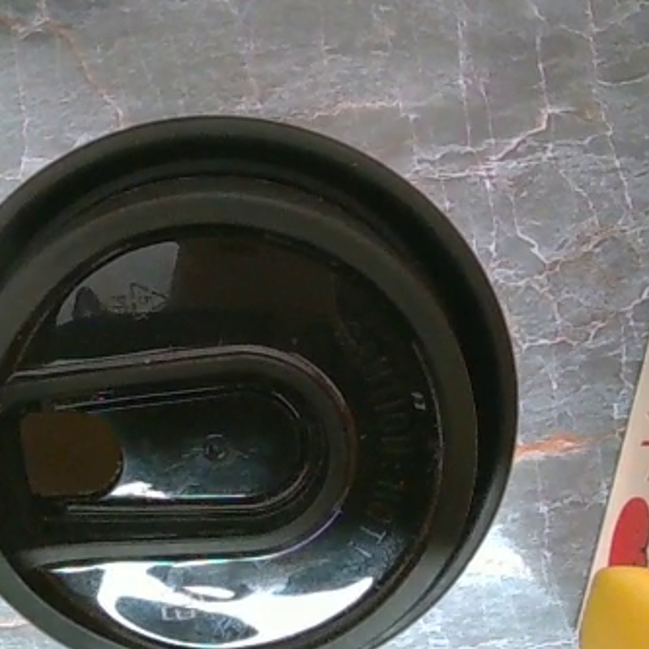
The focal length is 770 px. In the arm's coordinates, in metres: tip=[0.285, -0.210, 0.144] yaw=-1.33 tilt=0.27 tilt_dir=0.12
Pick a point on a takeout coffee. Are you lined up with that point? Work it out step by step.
Takeout coffee: pixel (221, 394)
Where the gripper would land: (237, 550)
Gap right in the picture ≈ -0.002 m
Gap up in the picture ≈ 0.023 m
Picture right, in the arm's axes = (cos(yaw), sin(yaw)) = (cos(-1.33), sin(-1.33)) = (0.238, -0.971)
Picture up, in the arm's axes = (-sin(yaw), cos(yaw)) = (0.971, 0.238)
Move = gap right · picture right + gap up · picture up = -0.002 · (0.238, -0.971) + 0.023 · (0.971, 0.238) = (0.022, 0.007) m
Target = tip + move = (0.285, -0.210) + (0.022, 0.007) = (0.307, -0.203) m
Distance to move = √(0.022² + 0.007²) = 0.023 m
Lined up (within 0.02 m)? 0.023 ≥ 0.02, so no
